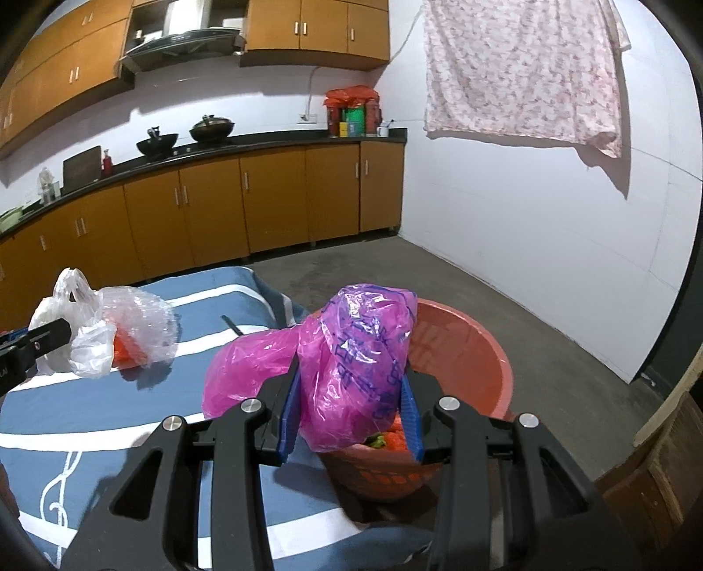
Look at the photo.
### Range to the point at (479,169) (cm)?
127.4 cm.

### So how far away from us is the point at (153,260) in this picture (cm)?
136.6 cm.

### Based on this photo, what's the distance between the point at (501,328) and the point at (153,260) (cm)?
198.0 cm.

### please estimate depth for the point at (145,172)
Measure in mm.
1124 mm.

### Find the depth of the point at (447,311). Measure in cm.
38.8 cm.

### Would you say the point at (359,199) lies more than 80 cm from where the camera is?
Yes.

